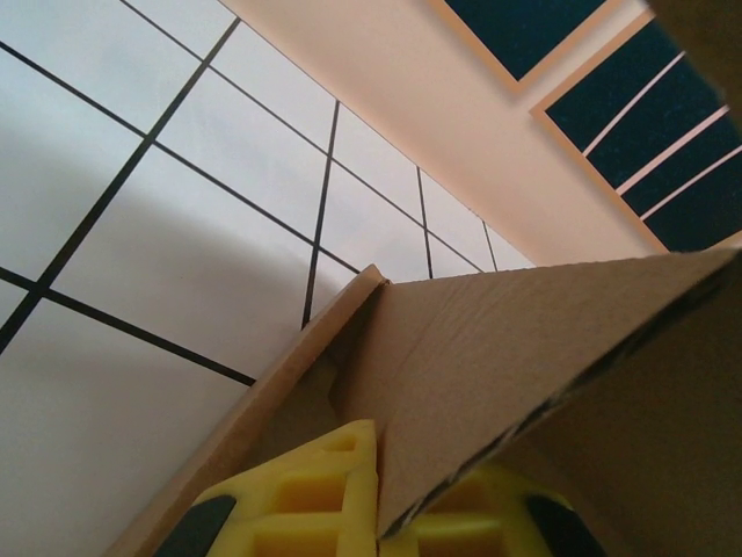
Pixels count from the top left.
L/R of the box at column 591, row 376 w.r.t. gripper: Right
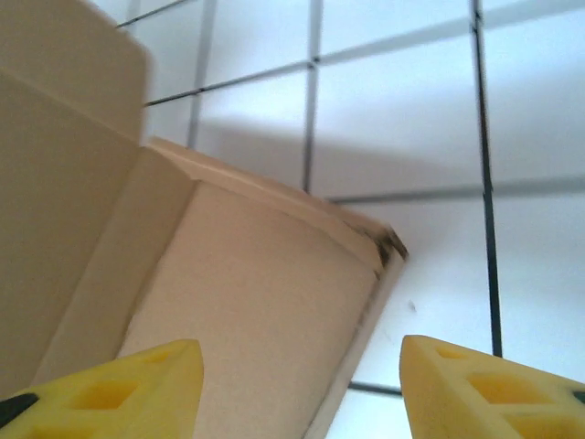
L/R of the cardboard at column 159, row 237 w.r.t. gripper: Left
